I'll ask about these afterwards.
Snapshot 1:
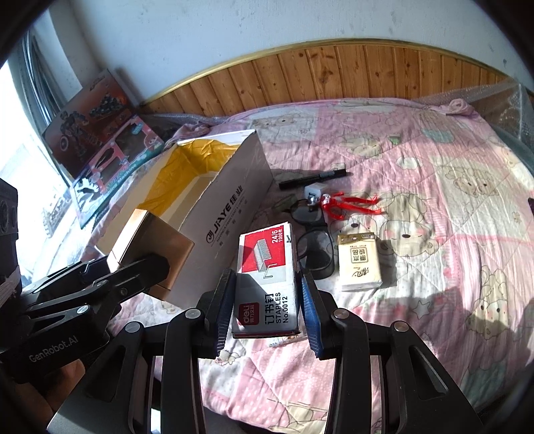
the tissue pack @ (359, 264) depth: 9.3 inches
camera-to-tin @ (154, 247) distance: 4.8 inches
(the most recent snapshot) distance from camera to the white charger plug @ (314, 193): 12.9 inches
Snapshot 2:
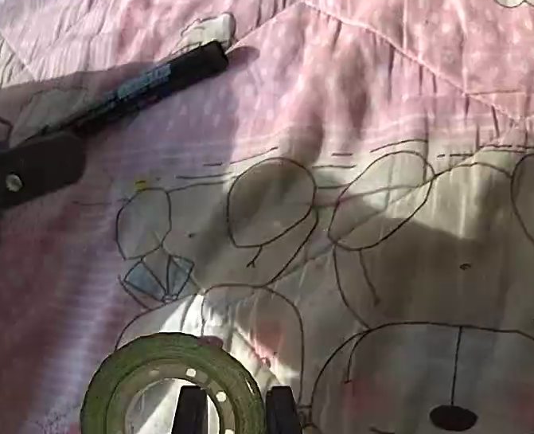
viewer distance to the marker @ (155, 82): 8.5 inches
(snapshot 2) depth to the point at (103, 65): 10.0 inches
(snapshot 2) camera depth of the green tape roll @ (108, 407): 4.5 inches
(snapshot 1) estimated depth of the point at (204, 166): 18.7 inches
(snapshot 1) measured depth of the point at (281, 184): 15.5 inches
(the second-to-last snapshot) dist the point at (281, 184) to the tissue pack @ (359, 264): 8.6 inches
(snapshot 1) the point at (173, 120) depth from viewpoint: 30.2 inches
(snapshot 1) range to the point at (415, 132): 15.4 inches
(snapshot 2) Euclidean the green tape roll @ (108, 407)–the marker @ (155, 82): 6.0 inches
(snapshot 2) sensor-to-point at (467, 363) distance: 5.3 inches
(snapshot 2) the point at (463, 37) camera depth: 7.0 inches
